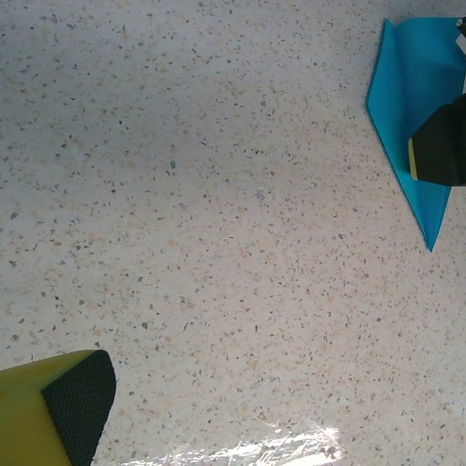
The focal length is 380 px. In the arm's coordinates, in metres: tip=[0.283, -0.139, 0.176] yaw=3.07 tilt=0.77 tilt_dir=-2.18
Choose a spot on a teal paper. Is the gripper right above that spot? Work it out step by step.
Teal paper: at (420, 68)
Going straight down, the gripper lands at: (179, 324)
Gap right in the picture ≈ 0.199 m
Gap up in the picture ≈ 0.223 m
Picture right, in the arm's axes = (cos(yaw), sin(yaw)) = (cos(3.07), sin(3.07)) = (-0.997, 0.072)
Picture up, in the arm's axes = (-sin(yaw), cos(yaw)) = (-0.072, -0.997)
Move = gap right × picture right + gap up × picture up = 0.199 × (-0.997, 0.072) + 0.223 × (-0.072, -0.997) = (-0.214, -0.208) m
Goal = tip + move = (0.283, -0.139) + (-0.214, -0.208) = (0.069, -0.347) m
Length of the move = √((-0.214)² + (-0.208)²) = 0.298 m
Lined up (within 0.02 m)? 0.298 ≥ 0.02, so no
